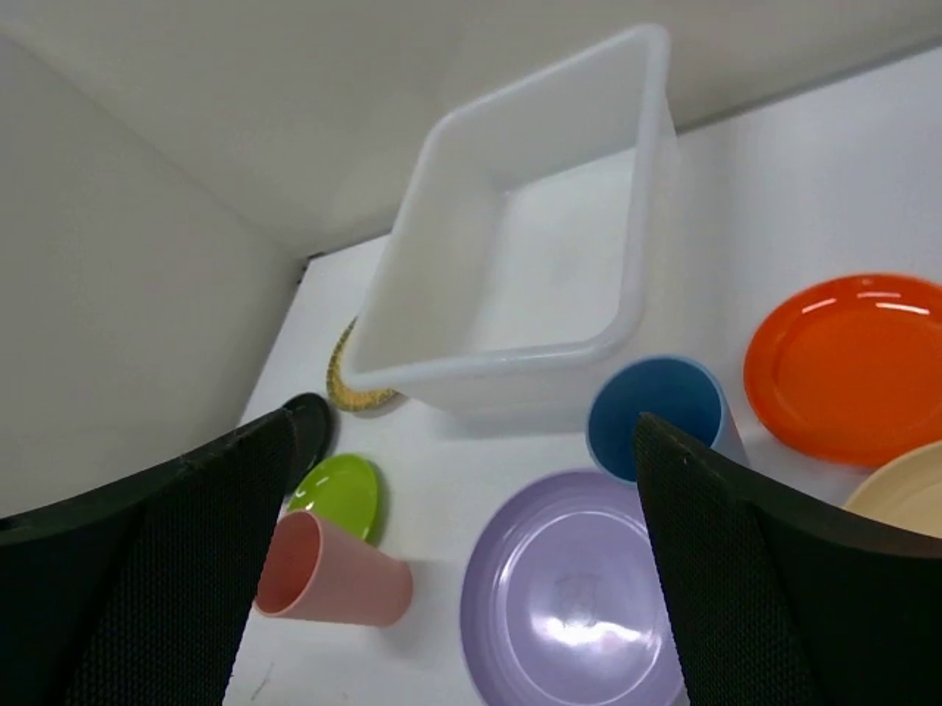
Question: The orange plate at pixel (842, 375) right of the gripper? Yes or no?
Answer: yes

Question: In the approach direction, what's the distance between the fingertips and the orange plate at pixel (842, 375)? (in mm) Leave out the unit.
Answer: 169

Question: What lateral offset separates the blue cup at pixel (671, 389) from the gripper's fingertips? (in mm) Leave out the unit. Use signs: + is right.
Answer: 129

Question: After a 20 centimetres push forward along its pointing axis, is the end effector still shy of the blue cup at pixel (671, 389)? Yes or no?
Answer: no

